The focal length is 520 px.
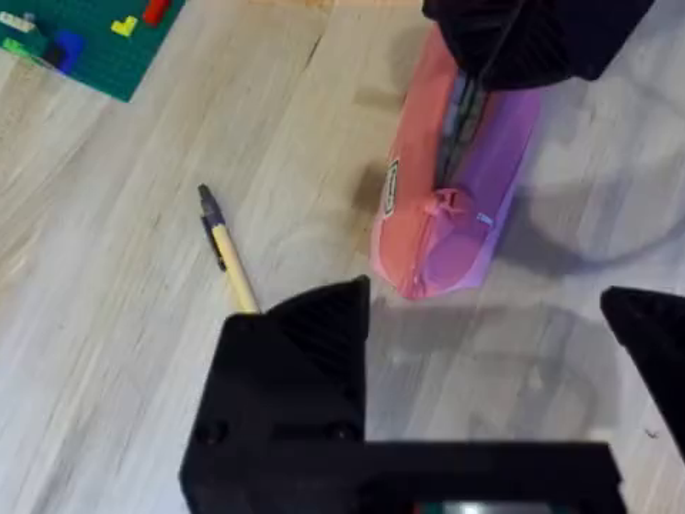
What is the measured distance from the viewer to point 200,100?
0.409m

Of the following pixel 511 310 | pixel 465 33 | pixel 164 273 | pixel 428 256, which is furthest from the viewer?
pixel 164 273

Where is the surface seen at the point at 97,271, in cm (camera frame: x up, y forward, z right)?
(-1.1, 39.3, -18.0)

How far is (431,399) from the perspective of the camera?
34.0 cm

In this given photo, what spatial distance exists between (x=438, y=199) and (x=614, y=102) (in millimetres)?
188

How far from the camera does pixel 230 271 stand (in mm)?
372

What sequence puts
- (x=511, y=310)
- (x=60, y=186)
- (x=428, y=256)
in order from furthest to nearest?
(x=60, y=186) > (x=511, y=310) > (x=428, y=256)

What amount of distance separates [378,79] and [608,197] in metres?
0.186

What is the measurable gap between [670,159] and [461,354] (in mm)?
198

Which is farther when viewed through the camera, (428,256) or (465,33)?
(428,256)

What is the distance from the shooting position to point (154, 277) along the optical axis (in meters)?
0.385

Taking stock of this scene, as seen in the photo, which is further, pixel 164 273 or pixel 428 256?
pixel 164 273

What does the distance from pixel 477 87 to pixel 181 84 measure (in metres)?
0.243

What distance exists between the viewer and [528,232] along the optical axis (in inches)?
13.87

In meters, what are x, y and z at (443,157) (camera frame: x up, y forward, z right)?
(0.054, 0.279, 0.055)

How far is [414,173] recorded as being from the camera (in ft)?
0.951

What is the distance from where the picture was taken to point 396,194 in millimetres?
306

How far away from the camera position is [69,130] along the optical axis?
0.420m

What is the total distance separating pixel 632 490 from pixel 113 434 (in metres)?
0.343

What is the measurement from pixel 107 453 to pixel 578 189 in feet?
1.221

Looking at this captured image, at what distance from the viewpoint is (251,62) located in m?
0.409

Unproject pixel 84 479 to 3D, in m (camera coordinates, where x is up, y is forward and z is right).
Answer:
(-0.152, 0.364, -0.176)

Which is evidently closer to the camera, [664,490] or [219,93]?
[664,490]
